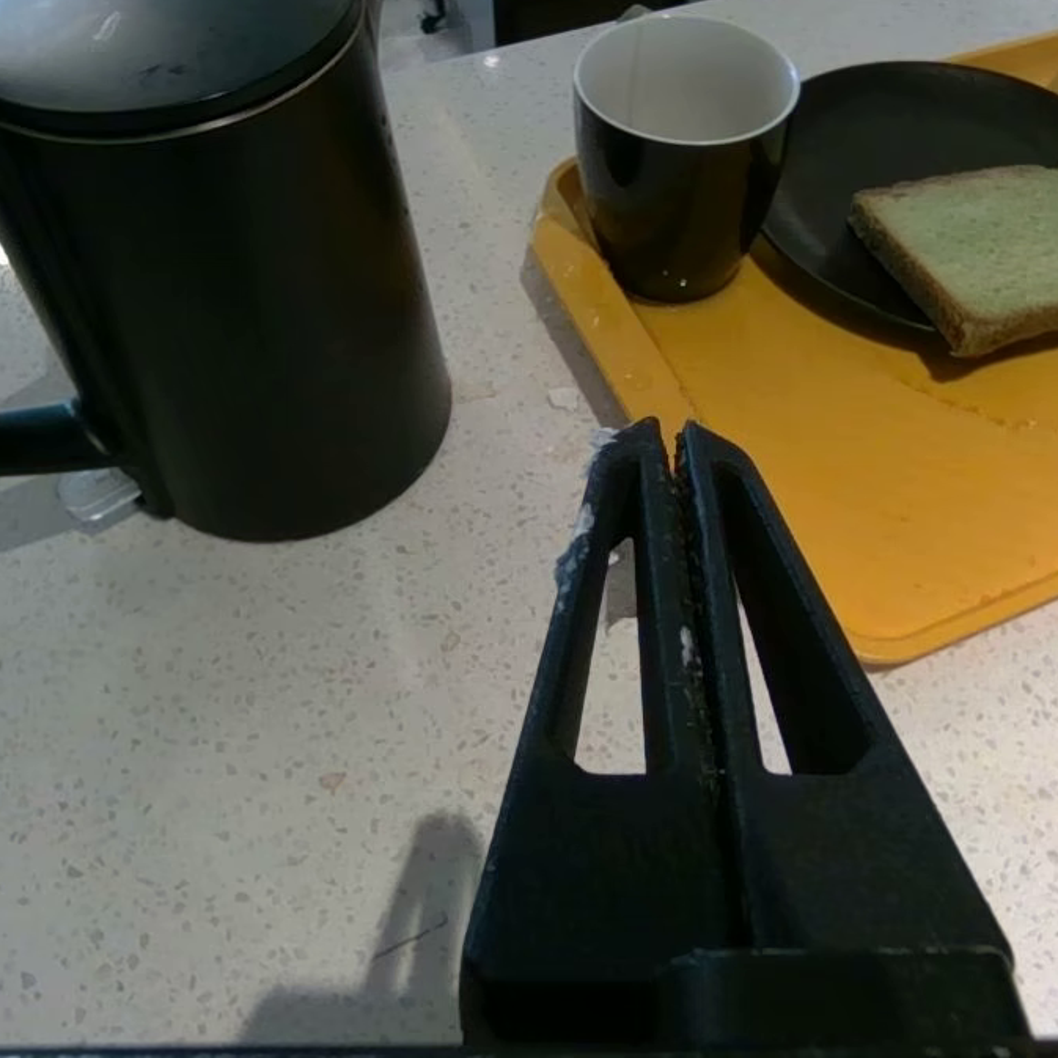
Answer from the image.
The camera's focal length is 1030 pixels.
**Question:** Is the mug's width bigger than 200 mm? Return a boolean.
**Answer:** false

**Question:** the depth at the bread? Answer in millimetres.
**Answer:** About 450 mm from the camera.

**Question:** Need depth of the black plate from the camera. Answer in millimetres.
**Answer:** Roughly 533 mm.

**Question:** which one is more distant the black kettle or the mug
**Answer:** My answer is the mug.

